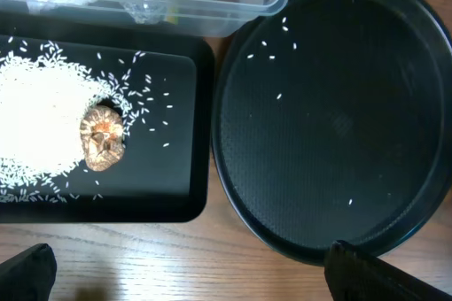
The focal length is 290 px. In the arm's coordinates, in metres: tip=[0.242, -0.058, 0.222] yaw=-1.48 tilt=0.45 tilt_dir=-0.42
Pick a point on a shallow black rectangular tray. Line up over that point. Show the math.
Shallow black rectangular tray: pixel (154, 185)
Where the gripper would land: (142, 173)
Error right in the picture ≈ 0.014 m
Error up in the picture ≈ -0.014 m
Picture right, in the arm's axes = (cos(yaw), sin(yaw)) = (cos(-1.48), sin(-1.48)) = (0.091, -0.996)
Picture up, in the arm's axes = (-sin(yaw), cos(yaw)) = (0.996, 0.091)
Move = error right × picture right + error up × picture up = 0.014 × (0.091, -0.996) + (-0.014) × (0.996, 0.091) = (-0.013, -0.015) m
New position = tip + move = (0.242, -0.058) + (-0.013, -0.015) = (0.229, -0.073) m
Distance to move = √((-0.013)² + (-0.015)²) = 0.01985 m
Already lined up (within 0.02 m)? 0.01985 < 0.02, so yes
